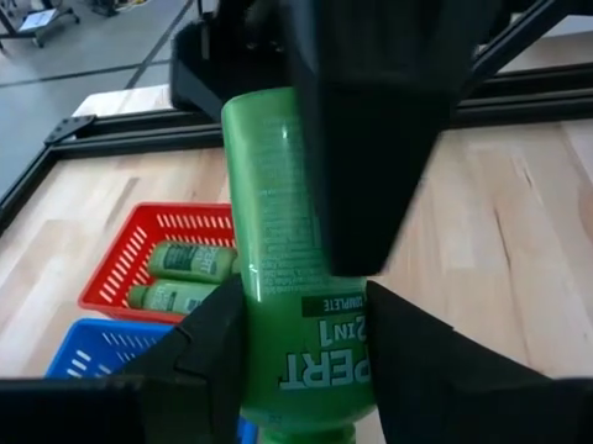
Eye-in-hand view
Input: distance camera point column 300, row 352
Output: approx. 8 centimetres
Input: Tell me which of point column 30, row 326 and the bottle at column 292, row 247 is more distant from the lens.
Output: point column 30, row 326
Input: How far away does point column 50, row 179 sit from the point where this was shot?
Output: approx. 52 centimetres
